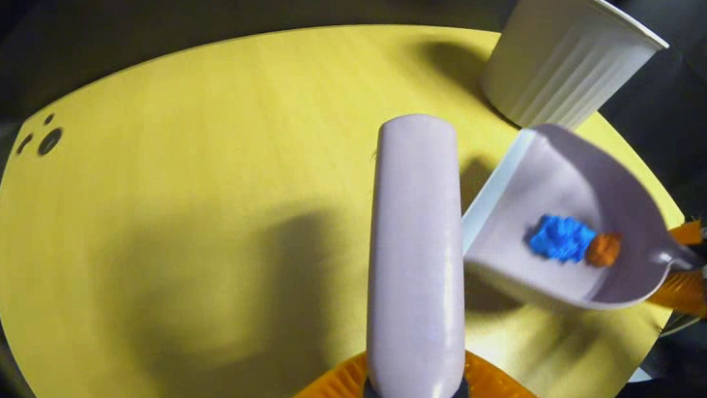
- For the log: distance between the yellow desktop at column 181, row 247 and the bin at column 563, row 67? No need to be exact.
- 42 centimeters
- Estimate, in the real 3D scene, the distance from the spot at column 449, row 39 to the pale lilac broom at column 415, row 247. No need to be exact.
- 52 centimeters
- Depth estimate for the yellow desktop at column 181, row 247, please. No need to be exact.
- 22 centimeters
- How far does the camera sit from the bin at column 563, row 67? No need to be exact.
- 26 centimeters
